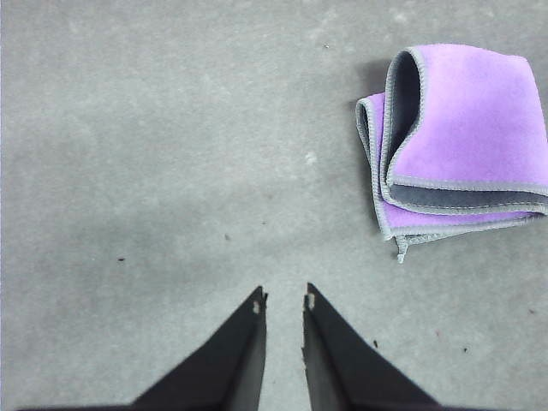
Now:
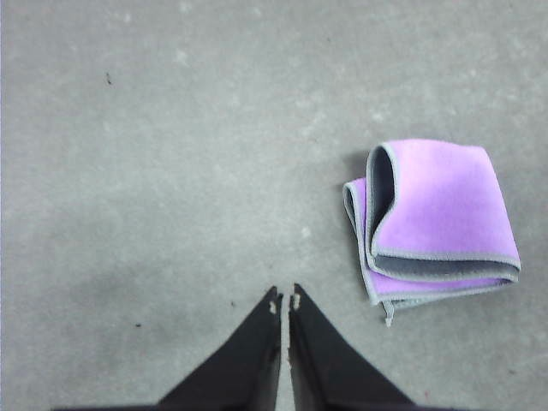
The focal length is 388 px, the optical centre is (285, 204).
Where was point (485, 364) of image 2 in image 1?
[505, 304]
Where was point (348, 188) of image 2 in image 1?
[362, 105]
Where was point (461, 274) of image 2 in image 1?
[488, 207]
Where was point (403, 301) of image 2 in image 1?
[419, 236]
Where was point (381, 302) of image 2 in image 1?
[394, 237]
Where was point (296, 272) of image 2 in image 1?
[299, 203]
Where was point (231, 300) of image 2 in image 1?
[225, 234]
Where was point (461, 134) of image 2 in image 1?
[498, 41]
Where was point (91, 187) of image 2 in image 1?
[58, 101]
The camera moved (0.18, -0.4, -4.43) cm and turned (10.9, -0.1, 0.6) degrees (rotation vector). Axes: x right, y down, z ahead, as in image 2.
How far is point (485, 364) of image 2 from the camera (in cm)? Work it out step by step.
In image 1: (505, 304)
Lens distortion: small
Without the rotation = (505, 304) rotated by (-10.9, 0.1, -0.6) degrees = (523, 385)
Shift in x = 523 - 485 = 38 px
Pixels from centre = 523 - 285 = 238 px
Depth = (focal length × move right - pixels from centre × move ahead) / shift = (388 × 0.18 - 238 × (-4.43)) / 38 = (69.84 - (-1054.34)) / 38 = 1124.18 / 38 = 29.6 cm
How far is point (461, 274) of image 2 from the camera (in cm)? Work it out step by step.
In image 1: (488, 207)
Lens distortion: small
Without the rotation = (488, 207) rotated by (-10.9, 0.1, -0.6) degrees = (493, 280)
Shift in x = 493 - 461 = 32 px
Pixels from centre = 493 - 285 = 208 px
Depth = (focal length × move right - pixels from centre × move ahead) / shift = (388 × 0.18 - 208 × (-4.43)) / 32 = (69.84 - (-921.44)) / 32 = 991.28 / 32 = 31.0 cm
